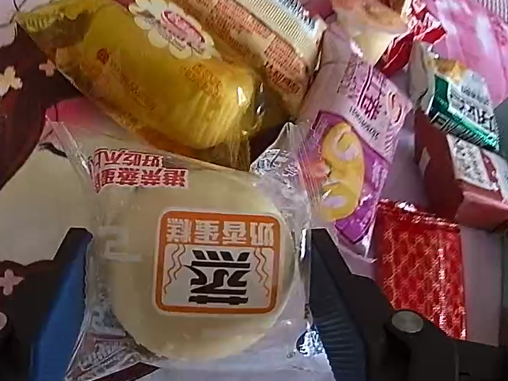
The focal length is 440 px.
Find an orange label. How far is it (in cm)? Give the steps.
Pixel: (217, 264)
Edges: (155, 260), (279, 265)
Span in pixels = sqrt((279 - 155)^2 + (265 - 260)^2) = 124 px
Physical span ≈ 3.0 cm
Depth = focal length * physical span / span in pixels = 440 * 3.0 / 124 = 10.6 cm
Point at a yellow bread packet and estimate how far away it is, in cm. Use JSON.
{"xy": [123, 43], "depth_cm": 15.9}
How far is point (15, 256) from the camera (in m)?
0.148
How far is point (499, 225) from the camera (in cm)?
19.3
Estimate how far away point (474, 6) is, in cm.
34.2
